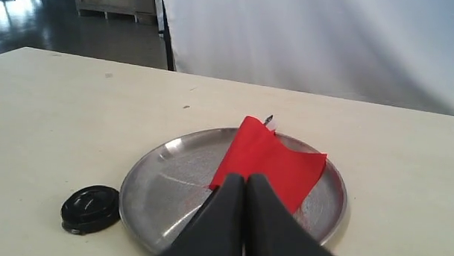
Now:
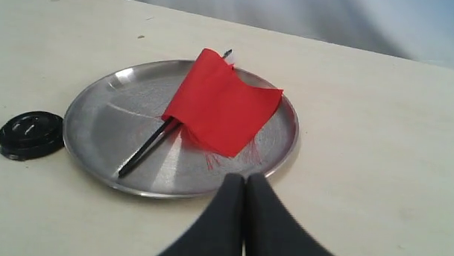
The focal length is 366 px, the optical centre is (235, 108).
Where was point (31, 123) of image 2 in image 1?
[90, 198]
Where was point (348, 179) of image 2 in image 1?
[404, 249]
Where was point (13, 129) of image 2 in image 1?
[75, 204]
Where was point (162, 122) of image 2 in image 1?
[210, 191]
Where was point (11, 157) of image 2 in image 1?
[73, 231]
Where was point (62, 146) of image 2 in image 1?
[119, 219]
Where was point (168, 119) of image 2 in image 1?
[215, 188]
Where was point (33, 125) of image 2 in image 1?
[92, 200]
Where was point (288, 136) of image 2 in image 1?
[336, 203]
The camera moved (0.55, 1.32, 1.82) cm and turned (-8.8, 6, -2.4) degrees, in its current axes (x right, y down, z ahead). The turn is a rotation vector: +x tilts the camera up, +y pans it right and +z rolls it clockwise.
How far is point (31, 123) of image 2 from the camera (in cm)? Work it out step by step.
In image 1: (90, 198)
Lens distortion: small
Without the rotation = (90, 198) rotated by (8.8, -6, 2.4) degrees = (45, 136)
Disparity in x = 45 − 31 = 14 px
Pixels from centre = 45 − 235 = -190 px
Depth = (focal length × move right − pixels from centre × move ahead) / disparity = (366 × 0.55 − (-190) × 1.82) / 14 = (201.3 − (-345.8)) / 14 = 547.1 / 14 = 39.1 cm
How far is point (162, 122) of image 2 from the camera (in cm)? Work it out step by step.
In image 1: (210, 191)
Lens distortion: small
Without the rotation = (210, 191) rotated by (8.8, -6, 2.4) degrees = (170, 132)
Disparity in y = 132 − 122 = 10 px
Pixels from centre = 132 − 108 = 24 px
Depth = (focal length × move down − pixels from centre × move ahead) / disparity = (366 × 1.32 − 24 × 1.82) / 10 = (483.12 − 43.68) / 10 = 439.44 / 10 = 43.9 cm
